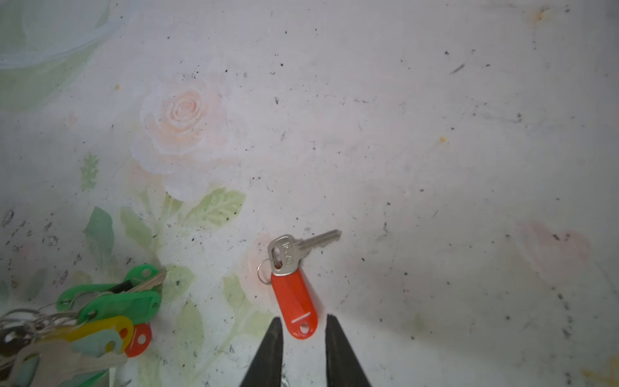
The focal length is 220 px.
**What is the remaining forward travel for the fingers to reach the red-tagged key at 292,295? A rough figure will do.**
4 centimeters

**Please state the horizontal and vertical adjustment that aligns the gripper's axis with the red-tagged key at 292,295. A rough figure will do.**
1 centimeter left; 3 centimeters down

